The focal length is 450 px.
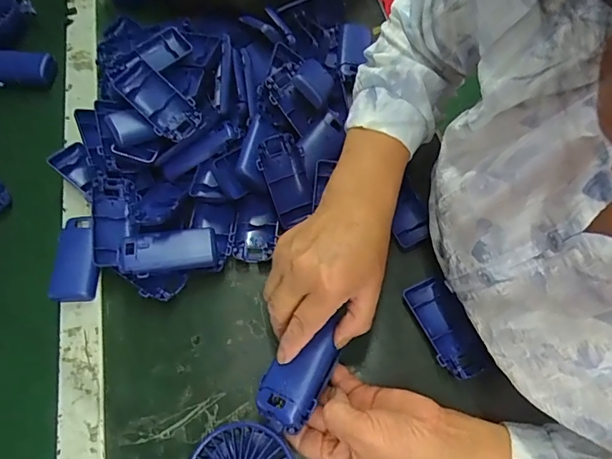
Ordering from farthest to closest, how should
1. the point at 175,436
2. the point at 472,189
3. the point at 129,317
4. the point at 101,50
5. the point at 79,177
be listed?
1. the point at 101,50
2. the point at 79,177
3. the point at 129,317
4. the point at 175,436
5. the point at 472,189

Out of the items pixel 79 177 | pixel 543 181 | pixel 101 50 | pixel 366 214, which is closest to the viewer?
pixel 543 181

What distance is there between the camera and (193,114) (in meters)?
0.473

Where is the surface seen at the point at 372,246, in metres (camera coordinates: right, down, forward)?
(0.051, 0.013, 0.348)

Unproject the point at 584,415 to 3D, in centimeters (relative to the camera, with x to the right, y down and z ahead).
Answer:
(17.0, 11.3, 27.5)

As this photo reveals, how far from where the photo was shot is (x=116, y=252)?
1.487 feet

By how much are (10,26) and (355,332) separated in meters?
0.562

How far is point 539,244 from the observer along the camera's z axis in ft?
0.936

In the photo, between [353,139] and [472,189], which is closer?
[472,189]

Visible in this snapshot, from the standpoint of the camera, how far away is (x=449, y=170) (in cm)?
36.0

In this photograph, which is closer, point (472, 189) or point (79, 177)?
point (472, 189)

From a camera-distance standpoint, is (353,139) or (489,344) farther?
(353,139)

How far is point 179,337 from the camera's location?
1.434 ft

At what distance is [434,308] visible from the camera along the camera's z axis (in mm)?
437

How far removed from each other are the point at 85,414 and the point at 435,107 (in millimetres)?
414

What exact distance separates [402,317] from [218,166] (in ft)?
0.764

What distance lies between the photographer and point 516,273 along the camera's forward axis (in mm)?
304

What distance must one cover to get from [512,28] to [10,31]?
0.582 m

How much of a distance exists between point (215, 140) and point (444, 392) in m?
0.339

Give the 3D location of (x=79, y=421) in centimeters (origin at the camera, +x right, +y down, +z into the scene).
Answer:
(-19.9, 16.9, 40.0)

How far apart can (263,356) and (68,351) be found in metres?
0.182

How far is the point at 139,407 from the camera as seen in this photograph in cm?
41.0

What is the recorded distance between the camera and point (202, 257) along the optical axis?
0.442 metres
